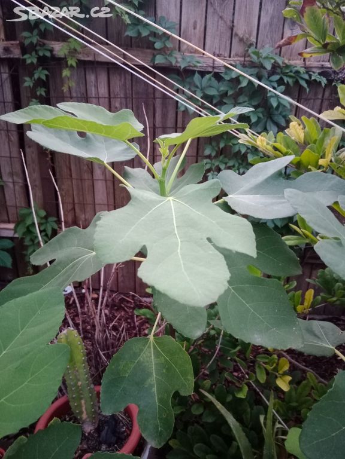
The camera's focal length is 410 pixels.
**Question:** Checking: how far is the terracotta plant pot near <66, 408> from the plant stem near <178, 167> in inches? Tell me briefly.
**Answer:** About 27.6 in.

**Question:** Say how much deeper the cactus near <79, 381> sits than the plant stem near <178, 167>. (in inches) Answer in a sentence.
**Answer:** I'd say 9.8 in.

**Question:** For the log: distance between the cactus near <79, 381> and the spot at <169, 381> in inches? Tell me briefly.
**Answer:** Around 14.6 in.

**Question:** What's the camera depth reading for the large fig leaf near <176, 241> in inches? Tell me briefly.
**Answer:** 19.3 in from the camera.

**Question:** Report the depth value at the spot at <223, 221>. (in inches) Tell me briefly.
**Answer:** Roughly 20.3 in from the viewpoint.

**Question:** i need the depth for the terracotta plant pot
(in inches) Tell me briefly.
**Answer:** Around 39.8 in.

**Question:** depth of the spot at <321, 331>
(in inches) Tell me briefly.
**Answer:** Estimated at 28.3 in.

